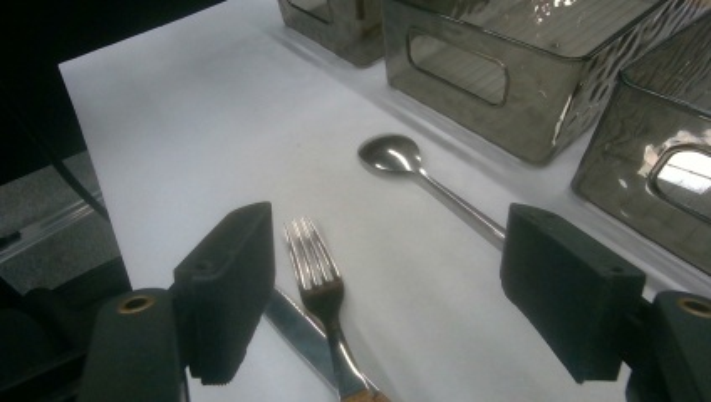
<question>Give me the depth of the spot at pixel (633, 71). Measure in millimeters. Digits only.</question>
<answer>165</answer>
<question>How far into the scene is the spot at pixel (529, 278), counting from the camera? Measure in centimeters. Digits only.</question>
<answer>8.7</answer>
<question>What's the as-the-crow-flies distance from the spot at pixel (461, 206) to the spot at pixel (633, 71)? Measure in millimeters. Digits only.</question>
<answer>105</answer>
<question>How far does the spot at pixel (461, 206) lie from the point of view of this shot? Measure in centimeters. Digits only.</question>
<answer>22.2</answer>
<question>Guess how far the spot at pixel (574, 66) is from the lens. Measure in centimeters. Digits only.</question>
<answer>17.7</answer>
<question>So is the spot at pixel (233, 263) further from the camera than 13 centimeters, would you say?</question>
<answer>no</answer>
